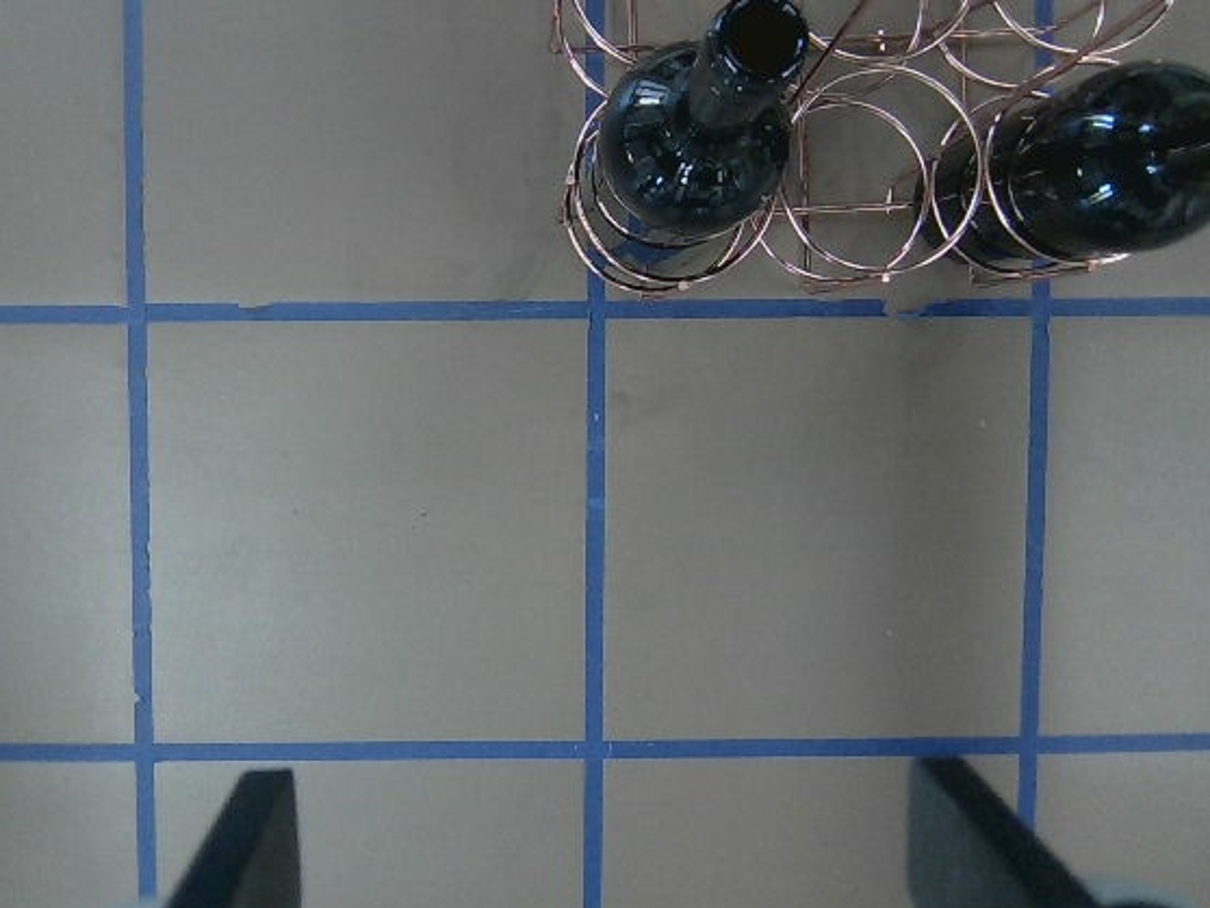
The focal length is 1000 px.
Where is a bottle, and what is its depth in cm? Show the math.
Location: (697, 124)
Opposite edges: (668, 47), (768, 196)
Apparent size = √((768 − 668)² + (196 − 47)²) = 179 px
Real size ≈ 6.6 cm
Depth = focal length × real size ÷ apparent size = 1000 × 6.6 ÷ 179 = 36.9 cm
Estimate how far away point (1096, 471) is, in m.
0.541
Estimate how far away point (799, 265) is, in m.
0.535
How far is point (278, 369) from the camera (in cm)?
53.5
